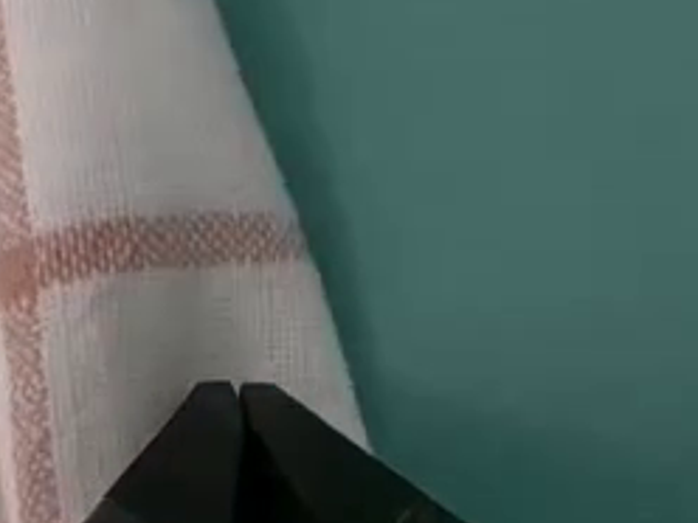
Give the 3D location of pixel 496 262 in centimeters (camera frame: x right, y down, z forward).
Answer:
(1.8, 0.0, 12.2)

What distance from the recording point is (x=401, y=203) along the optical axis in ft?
0.419

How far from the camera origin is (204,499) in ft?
0.242

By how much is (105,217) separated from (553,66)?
0.059 metres

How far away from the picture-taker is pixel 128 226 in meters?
0.110

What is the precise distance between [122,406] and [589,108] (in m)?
0.068

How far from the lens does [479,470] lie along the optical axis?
116 mm

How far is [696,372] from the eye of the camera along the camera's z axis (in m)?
0.110

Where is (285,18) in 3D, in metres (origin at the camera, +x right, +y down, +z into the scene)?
(-0.010, -0.037, 0.140)

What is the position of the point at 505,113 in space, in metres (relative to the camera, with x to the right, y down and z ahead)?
(0.019, -0.019, 0.124)

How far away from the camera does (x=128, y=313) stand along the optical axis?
0.354 ft

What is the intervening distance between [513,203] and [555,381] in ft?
0.075

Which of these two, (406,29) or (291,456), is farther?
(406,29)

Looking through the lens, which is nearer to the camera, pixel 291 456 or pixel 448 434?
pixel 291 456

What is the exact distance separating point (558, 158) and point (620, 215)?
1.0cm

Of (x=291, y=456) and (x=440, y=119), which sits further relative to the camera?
(x=440, y=119)

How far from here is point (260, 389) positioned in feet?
0.337

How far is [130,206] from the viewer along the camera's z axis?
0.111 m

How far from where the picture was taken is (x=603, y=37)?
0.121 m
